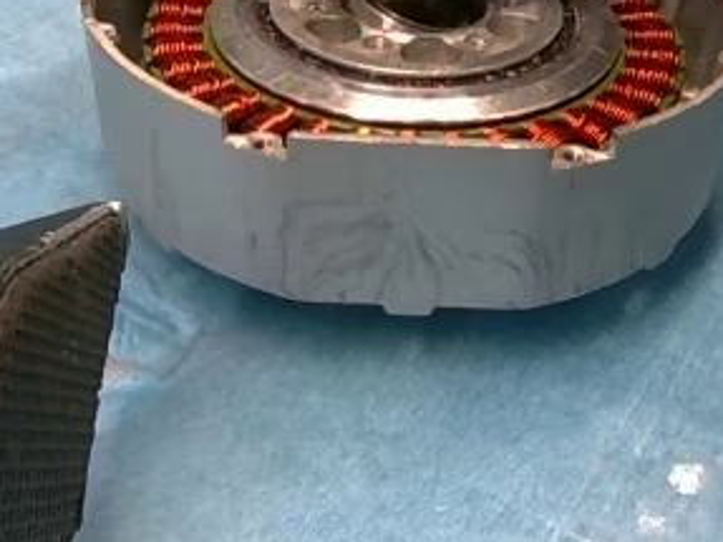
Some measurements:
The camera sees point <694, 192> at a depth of 4.7 inches.
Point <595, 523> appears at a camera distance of 4.2 inches.
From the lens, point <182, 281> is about 5.1 inches away.
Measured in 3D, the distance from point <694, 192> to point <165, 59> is 2.7 inches.
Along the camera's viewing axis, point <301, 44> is 5.0 inches out.
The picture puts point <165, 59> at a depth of 5.0 inches.
